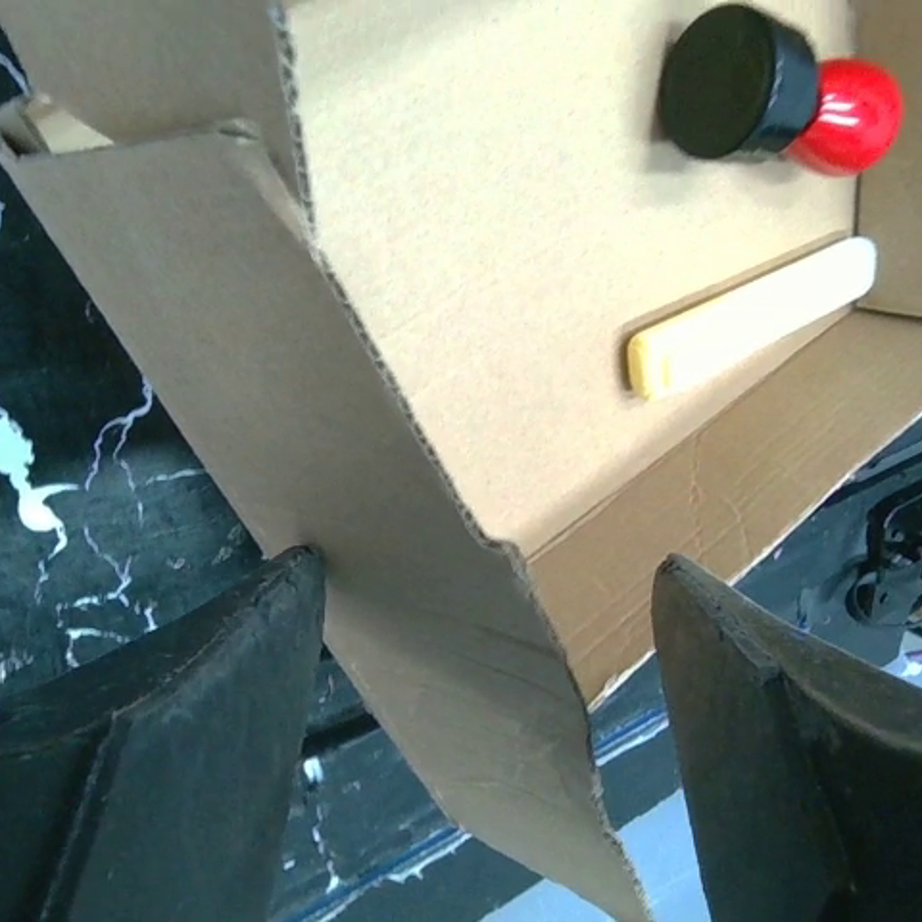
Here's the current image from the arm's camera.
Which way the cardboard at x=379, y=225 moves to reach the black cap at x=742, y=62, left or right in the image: right.
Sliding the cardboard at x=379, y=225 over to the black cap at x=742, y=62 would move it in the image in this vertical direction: up.
